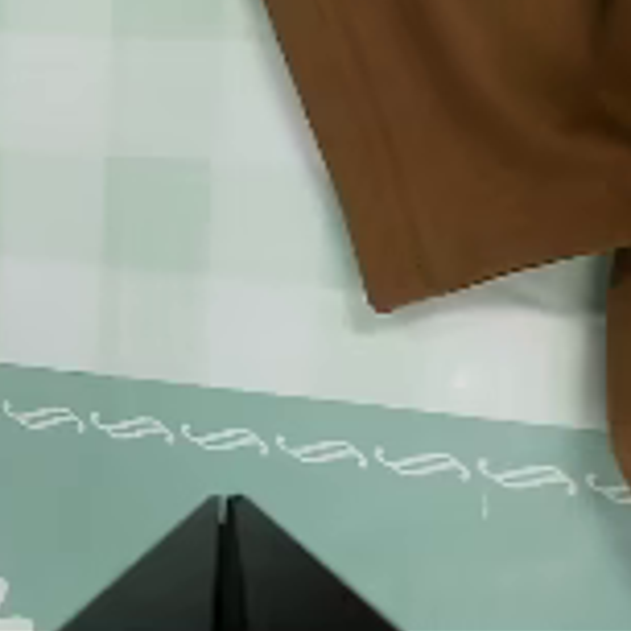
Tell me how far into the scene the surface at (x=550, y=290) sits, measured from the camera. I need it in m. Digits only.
0.338
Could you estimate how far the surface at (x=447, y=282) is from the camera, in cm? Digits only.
33.0
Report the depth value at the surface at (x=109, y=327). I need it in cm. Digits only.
35.9
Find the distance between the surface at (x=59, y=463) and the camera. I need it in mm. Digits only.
373
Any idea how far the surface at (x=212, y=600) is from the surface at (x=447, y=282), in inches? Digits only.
7.8
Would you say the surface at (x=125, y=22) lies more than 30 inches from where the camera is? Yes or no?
no
